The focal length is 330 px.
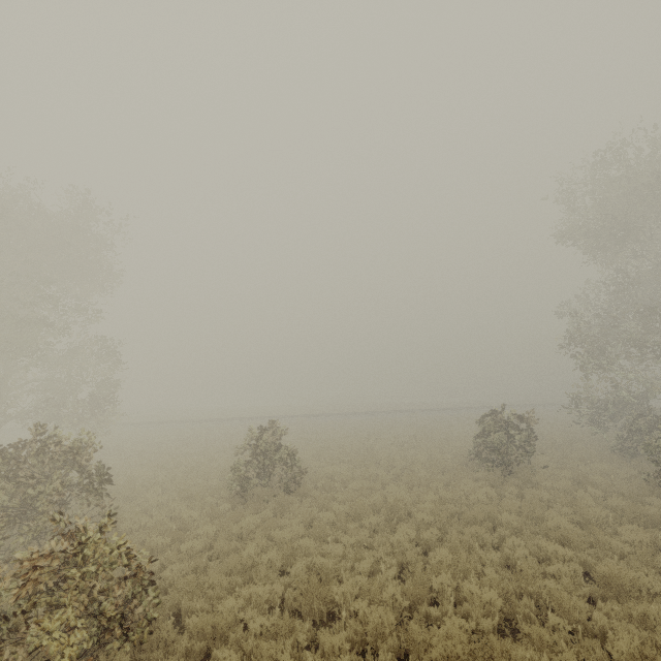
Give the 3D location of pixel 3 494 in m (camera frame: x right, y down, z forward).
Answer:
(-8.33, 4.17, 8.42)

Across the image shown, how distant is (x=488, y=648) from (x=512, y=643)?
109 cm

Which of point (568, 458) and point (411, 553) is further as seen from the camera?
point (568, 458)

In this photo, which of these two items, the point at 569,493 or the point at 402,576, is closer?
the point at 402,576

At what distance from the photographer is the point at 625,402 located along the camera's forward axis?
19453mm

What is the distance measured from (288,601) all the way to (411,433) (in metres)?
22.1

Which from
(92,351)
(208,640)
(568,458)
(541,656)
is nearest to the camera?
(541,656)

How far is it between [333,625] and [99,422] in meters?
22.3

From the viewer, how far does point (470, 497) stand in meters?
11.9

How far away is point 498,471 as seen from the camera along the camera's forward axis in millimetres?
14984

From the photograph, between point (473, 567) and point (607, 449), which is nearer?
point (473, 567)

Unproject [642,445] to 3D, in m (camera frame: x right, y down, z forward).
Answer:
(12.24, 4.51, 12.95)

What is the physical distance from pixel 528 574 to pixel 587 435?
20276 millimetres

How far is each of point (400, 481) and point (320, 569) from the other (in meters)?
7.66

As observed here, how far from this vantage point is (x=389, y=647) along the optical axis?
568 cm

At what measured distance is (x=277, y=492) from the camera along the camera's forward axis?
13.3 metres

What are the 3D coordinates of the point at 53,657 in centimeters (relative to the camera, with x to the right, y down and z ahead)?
(-466, 549, 555)

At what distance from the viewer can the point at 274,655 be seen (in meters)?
5.40

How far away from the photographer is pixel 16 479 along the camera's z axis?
8.76 metres

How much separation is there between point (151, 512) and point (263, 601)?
7440 mm

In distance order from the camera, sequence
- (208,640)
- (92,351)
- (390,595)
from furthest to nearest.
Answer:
(92,351)
(390,595)
(208,640)
